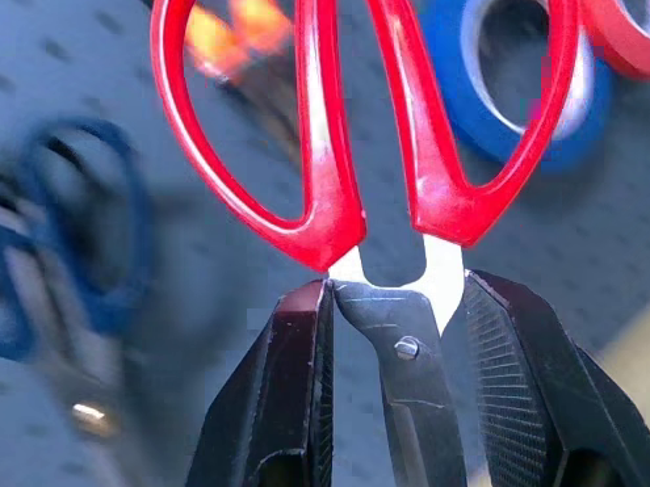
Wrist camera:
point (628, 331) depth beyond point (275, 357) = 26 cm
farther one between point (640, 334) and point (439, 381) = point (640, 334)
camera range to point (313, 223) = 10 cm
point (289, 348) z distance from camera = 7 cm
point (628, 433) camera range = 6 cm
